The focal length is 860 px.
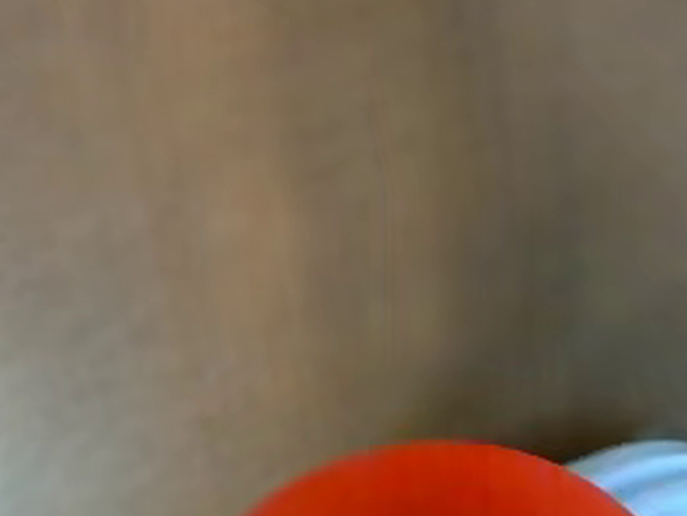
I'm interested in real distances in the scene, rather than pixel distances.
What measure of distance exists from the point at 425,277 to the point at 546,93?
0.218ft

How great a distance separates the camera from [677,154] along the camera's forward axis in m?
0.315

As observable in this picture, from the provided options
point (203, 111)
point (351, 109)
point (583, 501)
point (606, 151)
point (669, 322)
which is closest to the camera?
point (583, 501)

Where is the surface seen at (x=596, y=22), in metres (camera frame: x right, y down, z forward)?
(0.074, -0.070, 0.278)

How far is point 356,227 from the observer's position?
0.868 ft

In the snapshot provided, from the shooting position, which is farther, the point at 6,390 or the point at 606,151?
the point at 606,151

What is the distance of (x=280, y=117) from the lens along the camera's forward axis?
0.240 m

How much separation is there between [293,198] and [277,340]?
0.150 feet

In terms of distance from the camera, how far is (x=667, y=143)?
310 mm

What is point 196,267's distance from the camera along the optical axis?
0.244m

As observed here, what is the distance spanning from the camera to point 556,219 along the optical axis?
0.300 m

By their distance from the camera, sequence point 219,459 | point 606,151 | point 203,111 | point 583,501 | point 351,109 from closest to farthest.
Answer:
1. point 583,501
2. point 203,111
3. point 351,109
4. point 219,459
5. point 606,151

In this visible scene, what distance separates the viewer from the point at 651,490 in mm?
330

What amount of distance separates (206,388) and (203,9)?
0.112 meters

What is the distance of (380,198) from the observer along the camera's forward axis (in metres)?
0.265

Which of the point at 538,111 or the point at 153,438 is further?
the point at 538,111

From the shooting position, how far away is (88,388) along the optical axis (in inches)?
9.52

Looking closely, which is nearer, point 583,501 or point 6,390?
point 583,501

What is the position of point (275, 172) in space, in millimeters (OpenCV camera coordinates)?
(-20, -24, 245)

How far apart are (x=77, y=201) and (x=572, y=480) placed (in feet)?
0.538

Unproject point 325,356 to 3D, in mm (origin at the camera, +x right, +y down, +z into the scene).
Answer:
(-7, 32, 277)

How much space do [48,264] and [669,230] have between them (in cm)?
22.0

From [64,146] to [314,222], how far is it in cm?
7.8
